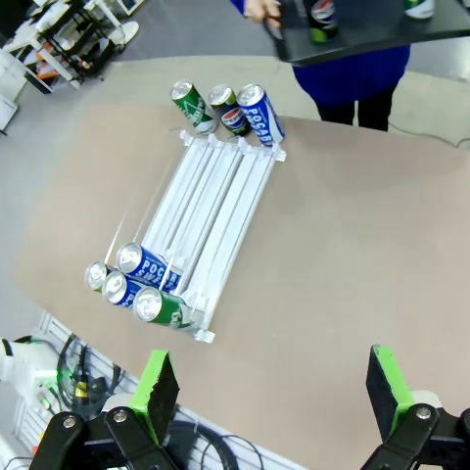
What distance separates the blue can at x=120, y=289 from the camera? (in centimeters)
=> about 51.1 cm
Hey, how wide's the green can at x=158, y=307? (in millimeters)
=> about 45 mm
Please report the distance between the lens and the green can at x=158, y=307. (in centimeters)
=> about 48.1 cm
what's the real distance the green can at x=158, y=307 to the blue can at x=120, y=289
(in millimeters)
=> about 81 mm
